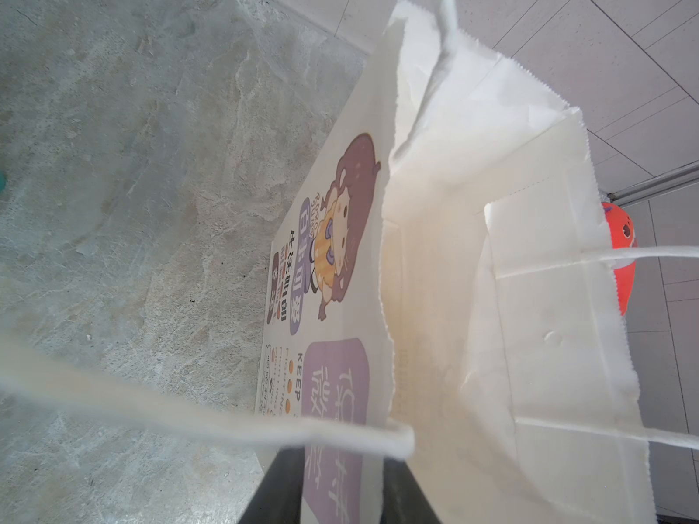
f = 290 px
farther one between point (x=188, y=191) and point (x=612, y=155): point (x=612, y=155)
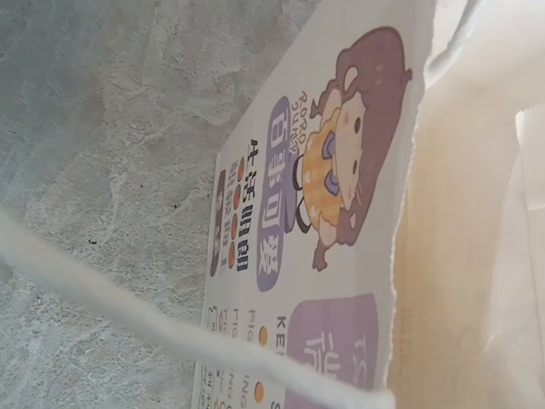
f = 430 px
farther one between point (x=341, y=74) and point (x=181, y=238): point (x=181, y=238)
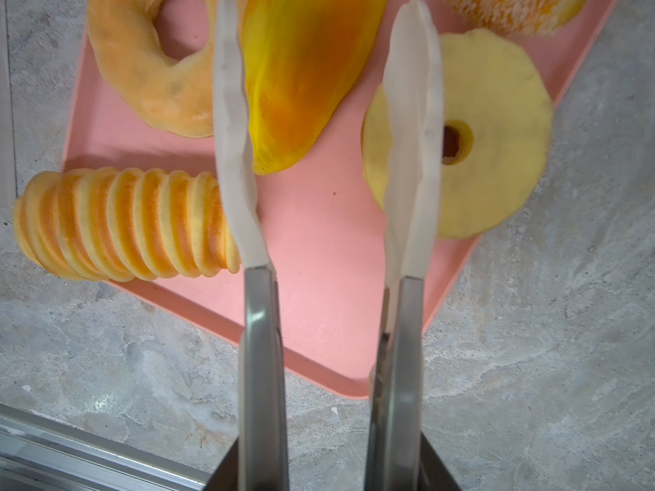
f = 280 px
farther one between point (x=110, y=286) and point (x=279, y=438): point (x=110, y=286)
